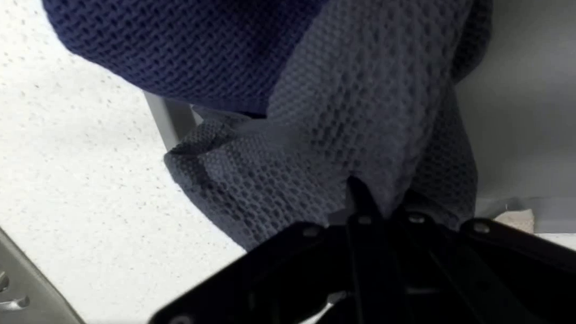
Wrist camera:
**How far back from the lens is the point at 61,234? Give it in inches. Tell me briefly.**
The z-distance from the camera to the point at 61,234 is 14.7 in.

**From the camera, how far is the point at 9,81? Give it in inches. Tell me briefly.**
From the lens, the point at 9,81 is about 10.7 in away.

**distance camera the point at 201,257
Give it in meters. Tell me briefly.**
The depth of the point at 201,257 is 0.372 m.

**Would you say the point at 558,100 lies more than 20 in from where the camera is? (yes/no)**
No

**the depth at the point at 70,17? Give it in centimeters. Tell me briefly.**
The camera is separated from the point at 70,17 by 15.8 cm.

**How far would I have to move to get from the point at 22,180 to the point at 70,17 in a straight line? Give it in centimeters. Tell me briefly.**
As the crow flies, the point at 22,180 to the point at 70,17 is 23.2 cm.

